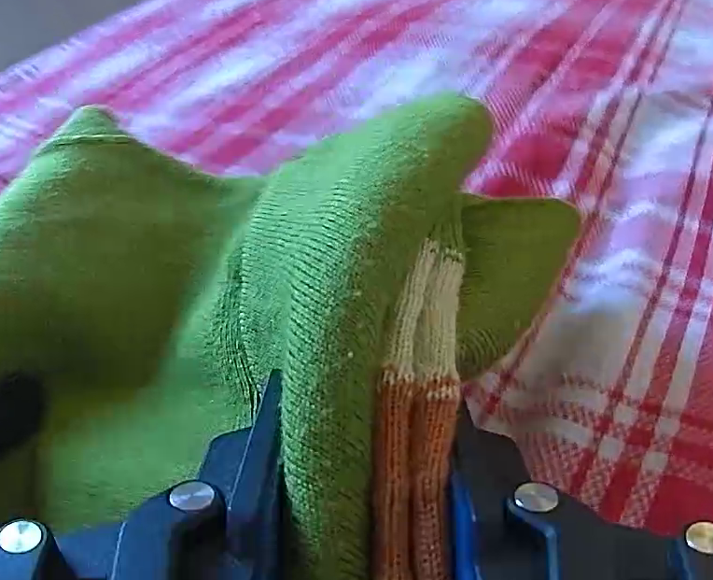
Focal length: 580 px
Estimate the true distance between the spot at pixel (81, 2) and the spot at pixel (659, 518). [mm]
Going straight from the spot at pixel (81, 2) to the spot at pixel (659, 518) covers 1651 millimetres.
Estimate the true distance between the spot at pixel (512, 246) and the spot at pixel (359, 244). [mm]
Going straight from the spot at pixel (512, 246) to the spot at pixel (359, 244) covers 57 millimetres.
Estimate the true distance between the spot at pixel (397, 556) and the spot at pixel (17, 128). [mm]
Going straight from the spot at pixel (397, 556) to the spot at pixel (17, 128) covers 492 millimetres.
Looking at this photo, what's the depth of the spot at pixel (397, 556) (mm)?
From the viewpoint of this photo, the spot at pixel (397, 556) is 86 millimetres away.
Tell me which of the spot at pixel (512, 246) and the spot at pixel (81, 2) is more distant from the lens.
Of the pair the spot at pixel (512, 246) and the spot at pixel (81, 2), the one farther out is the spot at pixel (81, 2).
How far from the camera would you say the spot at pixel (659, 518) is (mm)?
The distance from the camera to the spot at pixel (659, 518) is 131 millimetres.
Measure how much further back the spot at pixel (17, 128) is relative to the spot at pixel (90, 394). [mm]
Behind the spot at pixel (90, 394), at a greater camera distance, sits the spot at pixel (17, 128), by 257 millimetres.
how far away is the spot at pixel (359, 244) from the camera in this shot
[mm]
The spot at pixel (359, 244) is at a depth of 108 millimetres.
